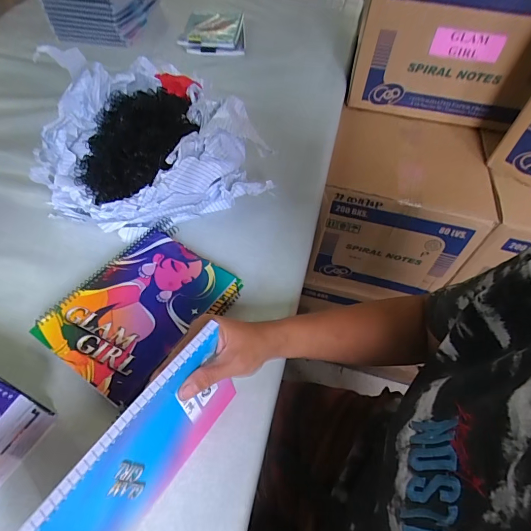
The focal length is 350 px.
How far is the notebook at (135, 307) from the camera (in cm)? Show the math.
Edges: (74, 371), (195, 253)
Real size ≈ 21.0 cm
Size in the image = √((195 − 74)² + (371 − 253)²) = 169 px
Depth = focal length × real size / size in the image = 350 × 21.0 / 169 = 43.5 cm
